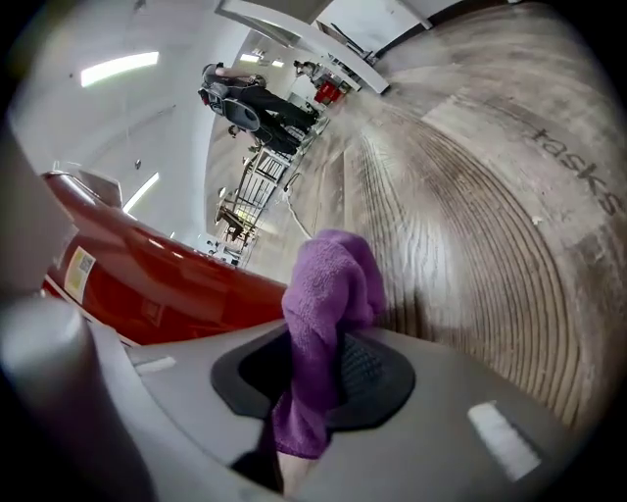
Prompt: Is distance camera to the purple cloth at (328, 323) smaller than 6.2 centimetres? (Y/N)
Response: N

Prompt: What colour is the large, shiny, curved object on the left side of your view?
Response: Red

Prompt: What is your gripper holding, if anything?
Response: My gripper is holding a bunched-up purple cloth.

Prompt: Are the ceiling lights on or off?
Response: The ceiling lights are on.

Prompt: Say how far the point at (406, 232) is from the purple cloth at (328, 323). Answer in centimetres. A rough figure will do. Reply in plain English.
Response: Looks like 12 centimetres.

